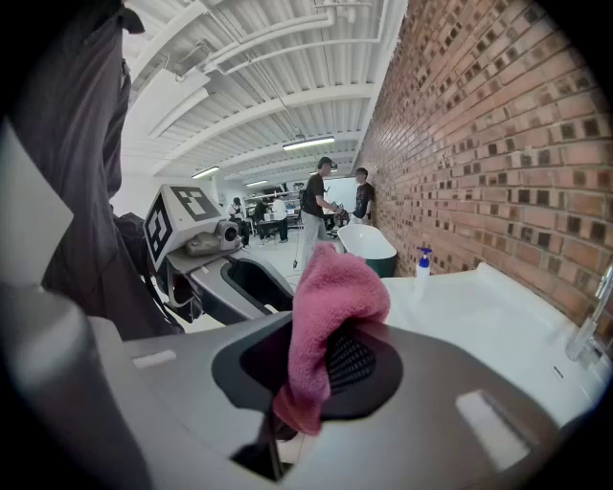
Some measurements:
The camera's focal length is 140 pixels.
Give a pixel on the dispenser, and its distance along the optical axis in cm. Return JSON.
Answer: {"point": [421, 264], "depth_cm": 37}
When you look at this picture and think about how far things are from the camera, which would you say is nearer, the surface at 316,282 or the surface at 283,141? Return JSON.
Answer: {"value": "surface at 316,282"}
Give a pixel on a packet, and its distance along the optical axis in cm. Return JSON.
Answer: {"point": null, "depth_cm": null}
